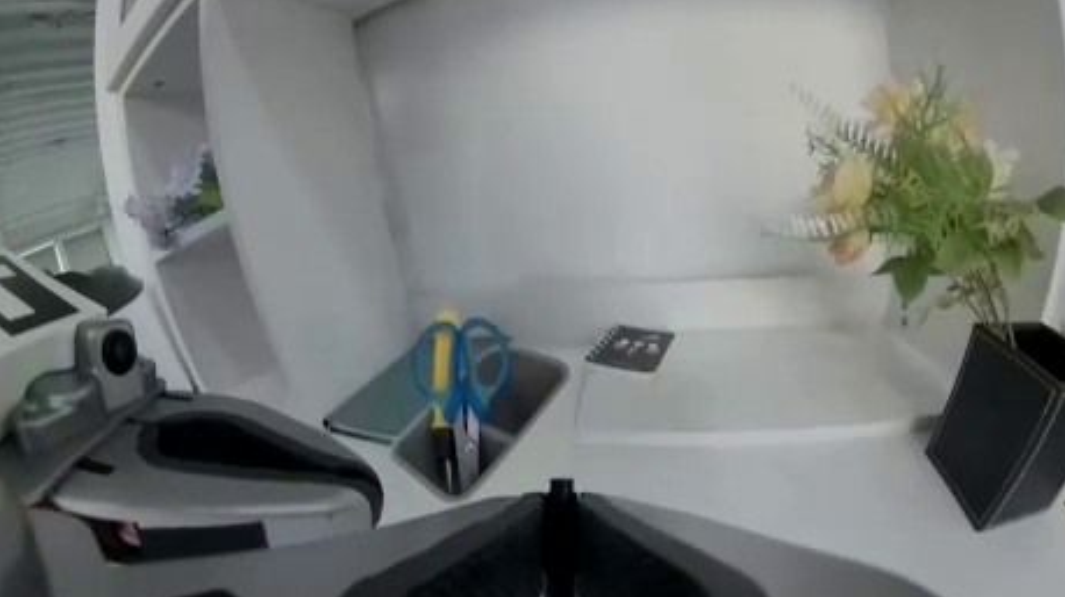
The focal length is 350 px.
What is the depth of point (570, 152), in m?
0.41
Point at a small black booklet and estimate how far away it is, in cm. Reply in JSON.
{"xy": [631, 344], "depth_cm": 40.8}
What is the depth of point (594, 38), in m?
0.35
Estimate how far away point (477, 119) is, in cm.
41.2
